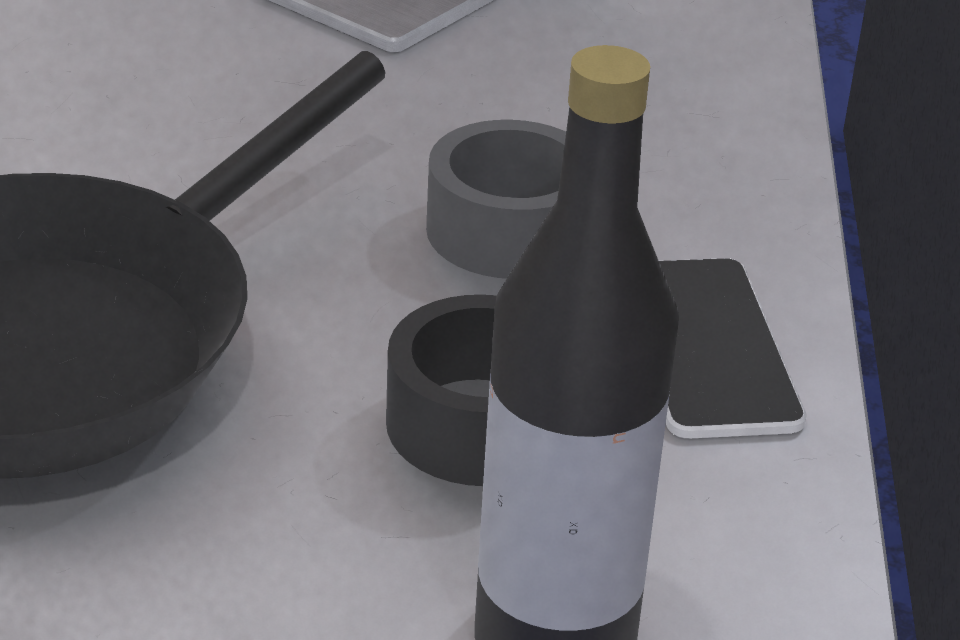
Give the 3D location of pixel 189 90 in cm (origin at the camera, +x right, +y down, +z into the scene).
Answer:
(-19.1, -15.1, 133.1)

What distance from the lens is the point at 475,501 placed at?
1014 millimetres

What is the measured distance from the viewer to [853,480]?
104.1cm

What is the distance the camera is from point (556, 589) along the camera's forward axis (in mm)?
873

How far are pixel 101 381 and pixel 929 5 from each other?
60.77 inches

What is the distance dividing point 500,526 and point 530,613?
0.044 metres

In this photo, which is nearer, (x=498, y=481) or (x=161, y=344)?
(x=498, y=481)

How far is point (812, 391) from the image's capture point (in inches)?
43.31

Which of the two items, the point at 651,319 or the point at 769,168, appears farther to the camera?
the point at 769,168

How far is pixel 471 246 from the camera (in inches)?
45.93

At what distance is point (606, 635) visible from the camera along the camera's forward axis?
35.30 inches

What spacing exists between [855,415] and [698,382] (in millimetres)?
86

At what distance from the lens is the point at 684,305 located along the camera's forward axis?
114.6cm

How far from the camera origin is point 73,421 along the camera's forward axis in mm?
1043

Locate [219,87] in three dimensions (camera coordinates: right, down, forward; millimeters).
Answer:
(-172, -154, 1336)

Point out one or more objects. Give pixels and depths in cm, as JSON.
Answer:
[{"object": "phone", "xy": [726, 357], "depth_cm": 110.8}, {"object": "bottle", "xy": [579, 386], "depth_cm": 80.7}]

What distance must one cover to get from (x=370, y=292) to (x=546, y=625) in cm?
32.1

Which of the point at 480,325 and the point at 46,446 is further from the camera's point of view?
the point at 480,325
